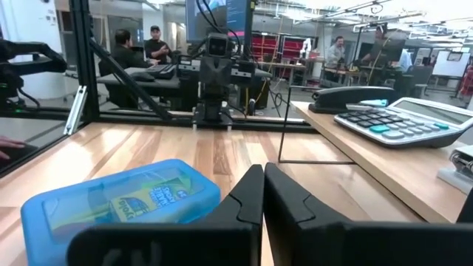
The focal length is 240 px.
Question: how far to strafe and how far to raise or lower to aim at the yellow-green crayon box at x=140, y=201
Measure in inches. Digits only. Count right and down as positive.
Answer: [-5.4, 5.2]

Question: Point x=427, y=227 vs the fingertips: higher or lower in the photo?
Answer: lower

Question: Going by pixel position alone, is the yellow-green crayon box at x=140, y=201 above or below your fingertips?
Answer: below

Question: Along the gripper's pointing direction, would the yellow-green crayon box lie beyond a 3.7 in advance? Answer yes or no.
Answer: yes

